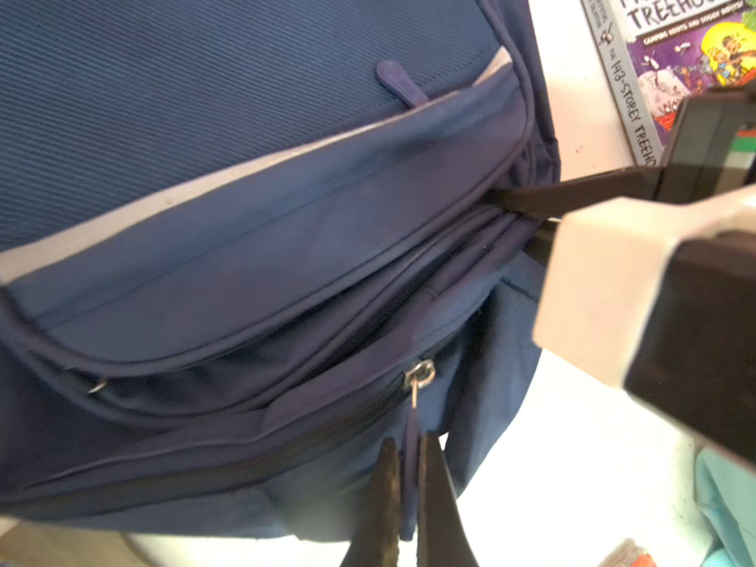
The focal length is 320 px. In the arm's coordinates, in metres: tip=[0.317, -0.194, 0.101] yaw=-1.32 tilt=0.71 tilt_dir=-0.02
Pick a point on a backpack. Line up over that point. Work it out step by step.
Backpack: at (227, 243)
Going straight down, the gripper lands at: (393, 458)
Offset right in the image ≈ -0.057 m
Offset up in the image ≈ 0.065 m
Image right, in the arm's axes = (cos(yaw), sin(yaw)) = (cos(-1.32), sin(-1.32)) = (0.248, -0.969)
Image up, in the arm's axes = (-sin(yaw), cos(yaw)) = (0.969, 0.248)
Move = offset right · image right + offset up · image up = -0.057 · (0.248, -0.969) + 0.065 · (0.969, 0.248) = (0.049, 0.071) m
New position = tip + move = (0.317, -0.194) + (0.049, 0.071) = (0.366, -0.123) m
Length of the move = √(0.049² + 0.071²) = 0.086 m
Lined up to begin with (within 0.02 m)? 0.086 ≥ 0.02, so no
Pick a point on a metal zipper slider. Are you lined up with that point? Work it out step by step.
Metal zipper slider: at (425, 373)
Going straight down, the gripper lands at: (393, 458)
Offset right in the image ≈ 0.021 m
Offset up in the image ≈ 0.021 m
Image right, in the arm's axes = (cos(yaw), sin(yaw)) = (cos(-1.32), sin(-1.32)) = (0.248, -0.969)
Image up, in the arm's axes = (-sin(yaw), cos(yaw)) = (0.969, 0.248)
Move = offset right · image right + offset up · image up = 0.021 · (0.248, -0.969) + 0.021 · (0.969, 0.248) = (0.026, -0.015) m
New position = tip + move = (0.317, -0.194) + (0.026, -0.015) = (0.343, -0.209) m
Length of the move = √(0.026² + (-0.015)²) = 0.030 m
Lined up (within 0.02 m)? 0.030 ≥ 0.02, so no
